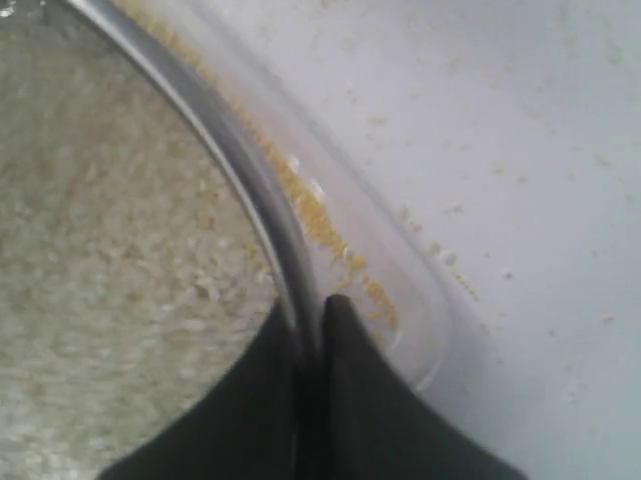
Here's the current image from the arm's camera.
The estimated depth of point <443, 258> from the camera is 17 centimeters.
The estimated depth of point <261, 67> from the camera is 18 centimeters.
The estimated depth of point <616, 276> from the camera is 17 centimeters.
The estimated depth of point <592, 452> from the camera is 17 centimeters.
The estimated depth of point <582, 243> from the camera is 17 centimeters.
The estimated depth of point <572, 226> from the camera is 17 centimeters.
